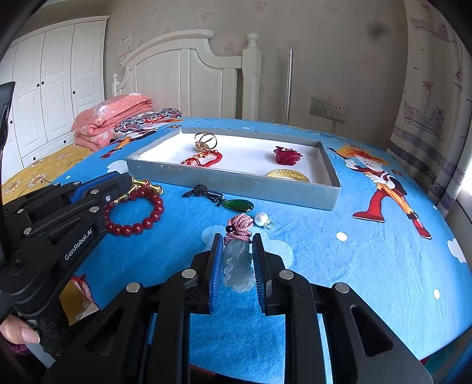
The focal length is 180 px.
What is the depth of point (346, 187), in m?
0.24
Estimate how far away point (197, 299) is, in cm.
6.2
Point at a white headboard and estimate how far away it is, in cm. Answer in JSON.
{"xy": [176, 68], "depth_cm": 90.1}
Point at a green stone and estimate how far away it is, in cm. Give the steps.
Position in the image: (236, 204)
Edges: (222, 204), (253, 206)
Apparent span = √((253 - 222)² + (206 - 204)²) = 31 px
Actual span ≈ 3.4 cm
Distance = focal length × actual span / apparent span = 180 × 3.4 / 31 = 19.7 cm
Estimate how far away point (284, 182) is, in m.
0.19
